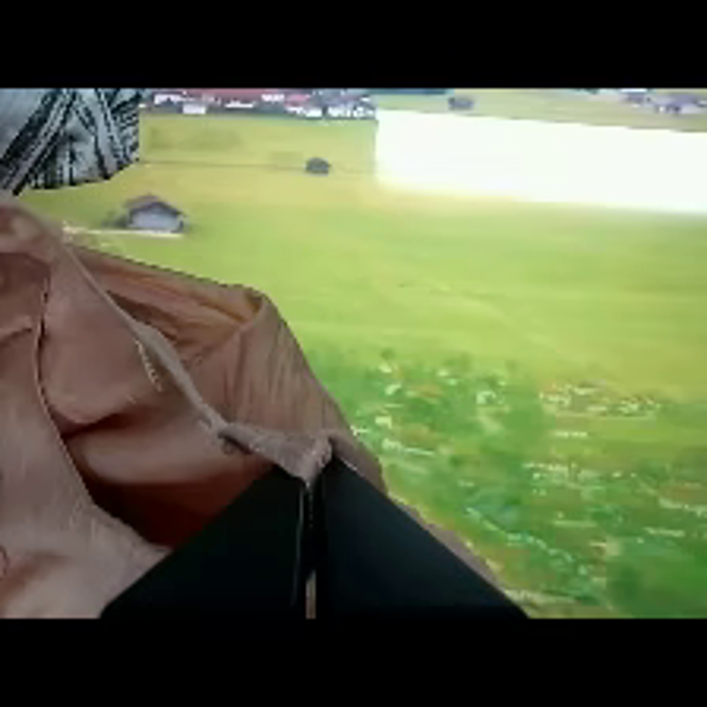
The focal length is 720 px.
Camera-to-spot at <137, 213> range, in centimetres?
51.5
Has the spot at <418, 181> got more than 80 cm of space between it and the camera?
No.
Straight-line distance, the spot at <418, 181> to the spot at <475, 288>, in centimetres?
8.4
need distance the spot at <137, 213> to the spot at <613, 497>
Measure in centimetres.
37.5
What's the camera depth reading for the spot at <351, 421>, in centimetres?
48.6
Say the depth of the spot at <613, 497>. Measure in centimetres.
46.2
